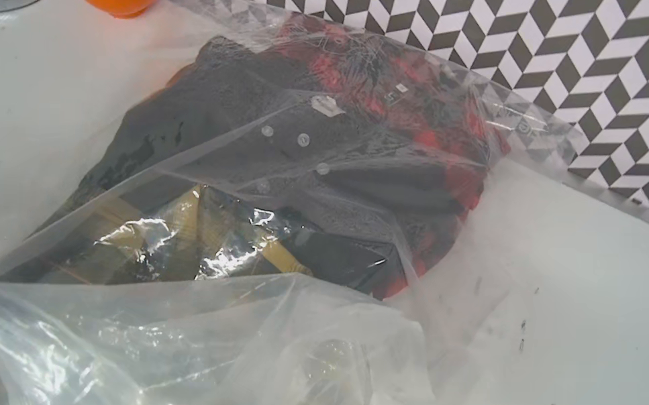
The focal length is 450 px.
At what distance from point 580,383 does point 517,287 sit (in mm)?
94

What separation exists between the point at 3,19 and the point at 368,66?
42.8cm

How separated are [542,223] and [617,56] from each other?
162 mm

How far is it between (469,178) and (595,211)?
162 millimetres

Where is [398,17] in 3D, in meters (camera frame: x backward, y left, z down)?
(-0.498, -0.074, -0.178)

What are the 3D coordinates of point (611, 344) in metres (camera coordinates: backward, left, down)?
(-0.461, -0.272, 0.130)

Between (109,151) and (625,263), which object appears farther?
(625,263)

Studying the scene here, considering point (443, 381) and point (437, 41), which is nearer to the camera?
point (443, 381)

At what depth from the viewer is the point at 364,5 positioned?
502 millimetres

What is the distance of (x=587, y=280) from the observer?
0.495 meters

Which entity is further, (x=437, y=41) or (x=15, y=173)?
(x=437, y=41)

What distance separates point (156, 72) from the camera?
51.0 centimetres

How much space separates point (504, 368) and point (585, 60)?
0.276m

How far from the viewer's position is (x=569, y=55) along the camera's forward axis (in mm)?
462

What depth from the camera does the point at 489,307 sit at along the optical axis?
450mm

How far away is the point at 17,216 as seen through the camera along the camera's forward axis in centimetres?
38.9

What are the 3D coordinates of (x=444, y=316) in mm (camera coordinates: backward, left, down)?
(-433, -111, 101)

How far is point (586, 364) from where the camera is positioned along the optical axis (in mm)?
444

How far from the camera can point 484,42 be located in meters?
0.483

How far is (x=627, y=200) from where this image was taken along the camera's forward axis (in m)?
0.538

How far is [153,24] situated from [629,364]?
611mm
